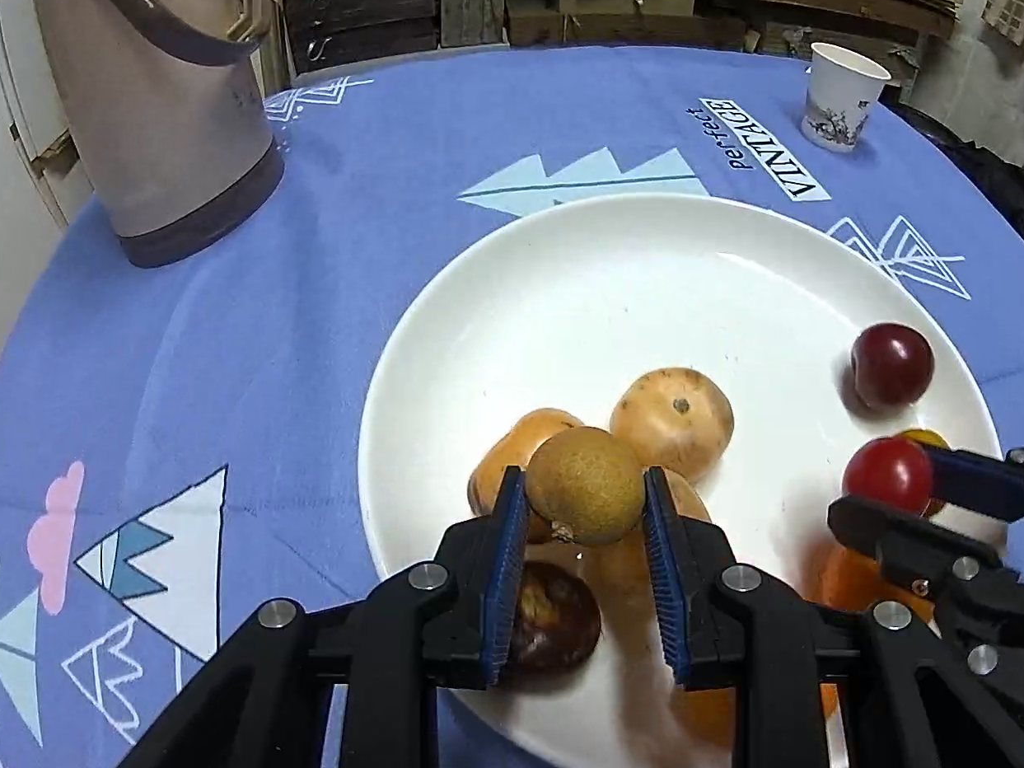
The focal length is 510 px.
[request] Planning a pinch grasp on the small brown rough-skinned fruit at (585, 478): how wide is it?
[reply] Approx. 26 millimeters.
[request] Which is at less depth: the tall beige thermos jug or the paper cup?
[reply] The tall beige thermos jug.
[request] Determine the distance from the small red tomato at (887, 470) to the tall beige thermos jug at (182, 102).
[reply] Approx. 398 millimeters.
